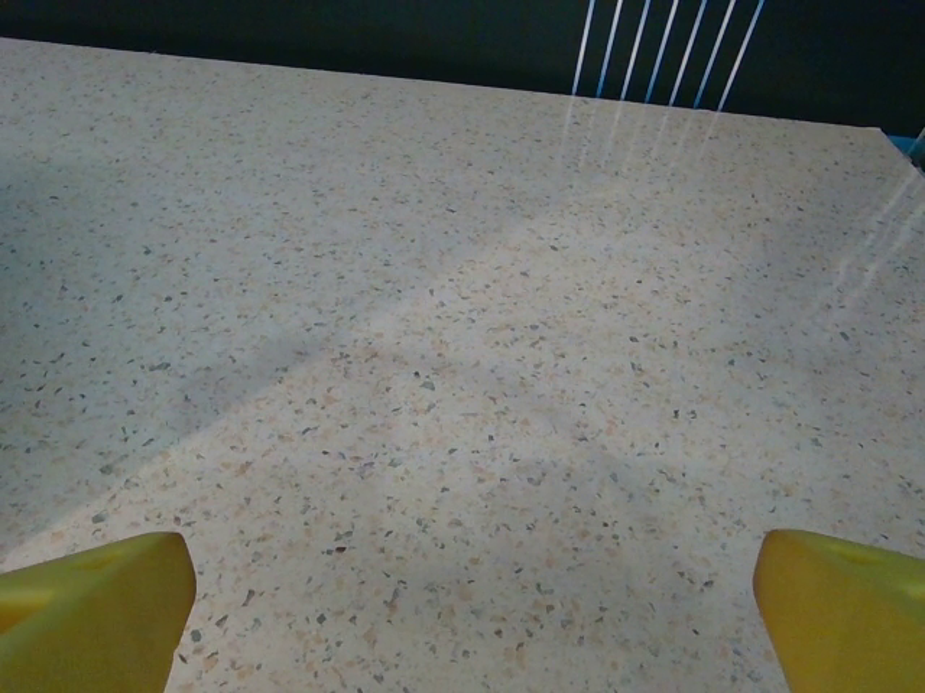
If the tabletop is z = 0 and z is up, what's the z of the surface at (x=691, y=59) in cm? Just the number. 2.5
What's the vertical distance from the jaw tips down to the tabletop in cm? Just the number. 7.6
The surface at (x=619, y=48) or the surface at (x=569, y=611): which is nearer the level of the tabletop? surface at (x=569, y=611)
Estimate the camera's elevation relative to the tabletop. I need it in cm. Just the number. 16.7
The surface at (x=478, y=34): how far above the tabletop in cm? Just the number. 2.6
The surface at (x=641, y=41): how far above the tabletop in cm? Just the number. 3.3
